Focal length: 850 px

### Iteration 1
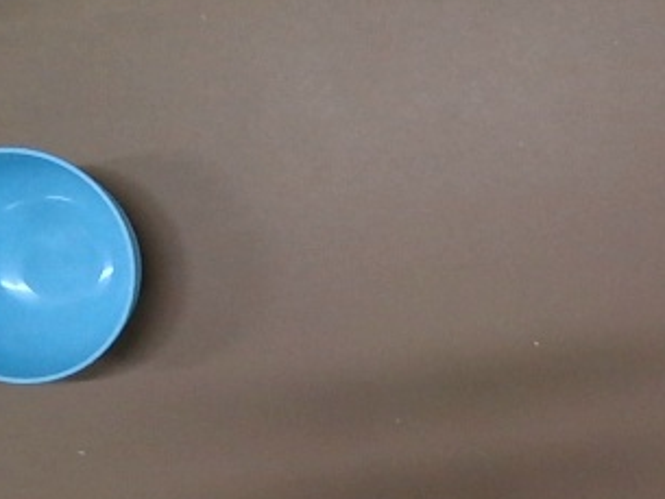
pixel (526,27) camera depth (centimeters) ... 51.5

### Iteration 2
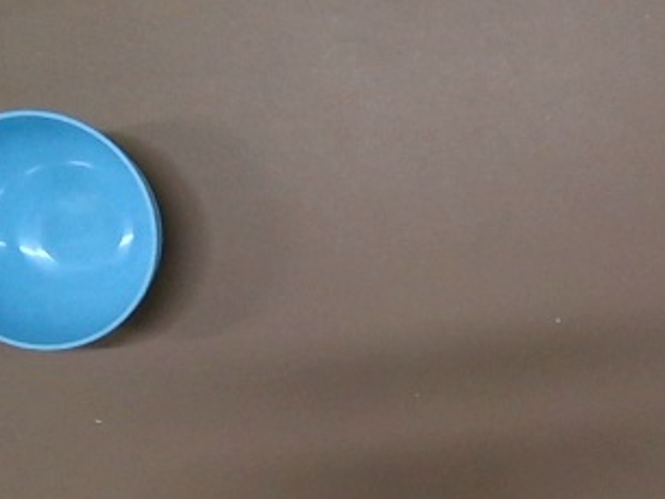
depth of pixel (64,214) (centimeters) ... 54.2
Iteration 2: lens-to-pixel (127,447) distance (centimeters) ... 56.3
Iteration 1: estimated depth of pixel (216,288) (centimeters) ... 54.9
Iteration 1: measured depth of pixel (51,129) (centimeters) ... 55.7
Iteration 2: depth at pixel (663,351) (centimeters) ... 51.0
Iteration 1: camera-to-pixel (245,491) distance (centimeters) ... 55.3
